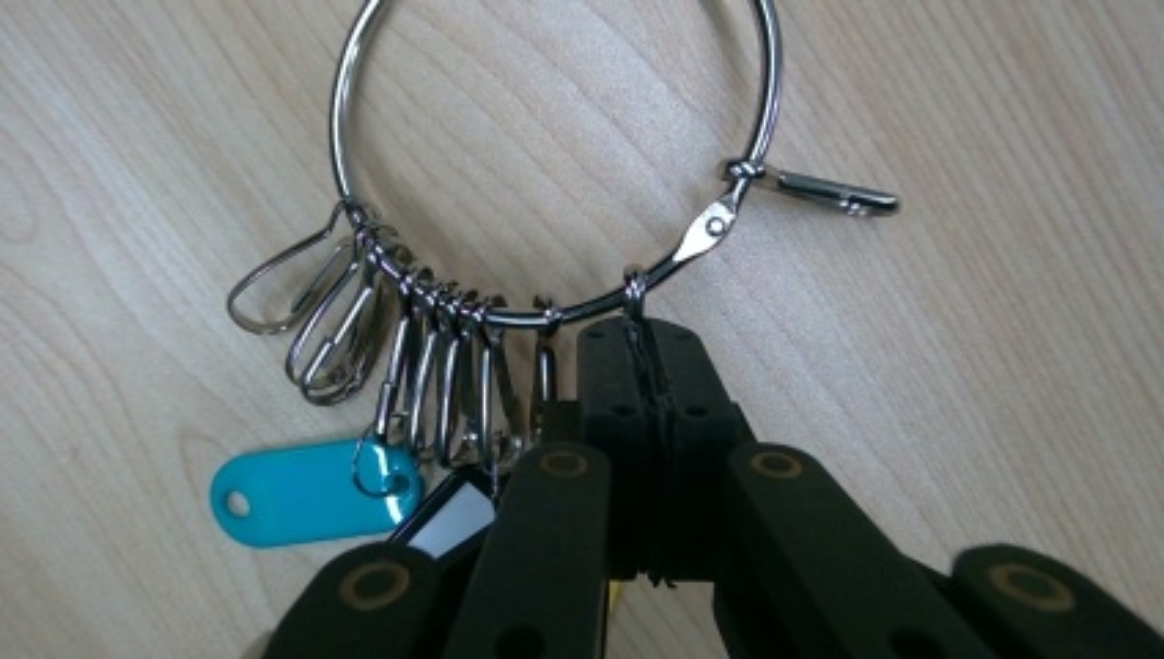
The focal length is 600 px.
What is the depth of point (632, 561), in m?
0.080
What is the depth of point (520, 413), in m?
0.109
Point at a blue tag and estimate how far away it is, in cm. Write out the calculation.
Pixel: (289, 501)
Edge pixels: (309, 444), (322, 540)
Size in pixels = √((322 − 309)² + (540 − 444)²) = 97 px
Real size ≈ 2.1 cm
Depth = focal length × real size / size in pixels = 600 × 2.1 / 97 = 13.0 cm
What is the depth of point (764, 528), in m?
0.060
